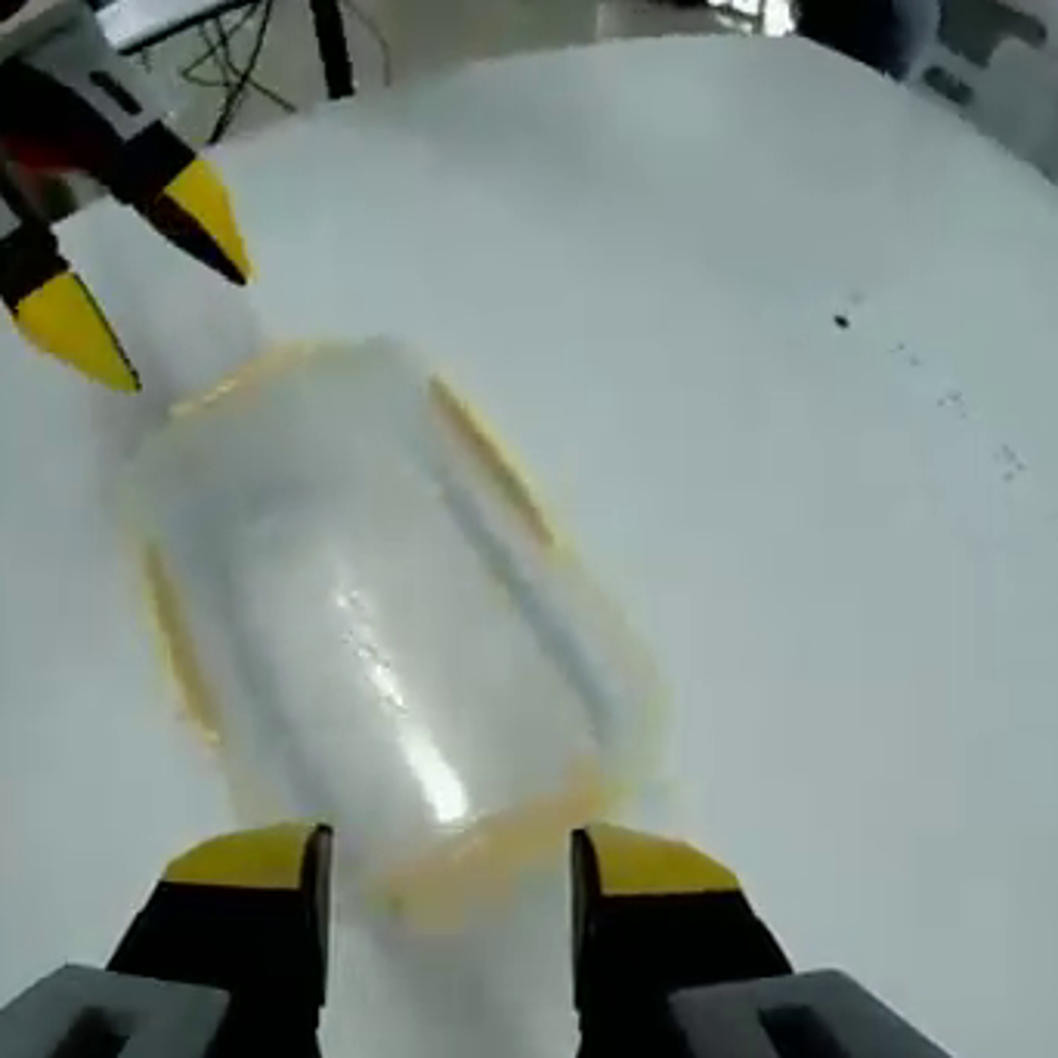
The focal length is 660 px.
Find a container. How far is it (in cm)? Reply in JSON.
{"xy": [369, 626], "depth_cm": 24.7}
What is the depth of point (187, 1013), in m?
0.05
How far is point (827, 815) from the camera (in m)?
0.19
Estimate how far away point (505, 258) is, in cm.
35.7
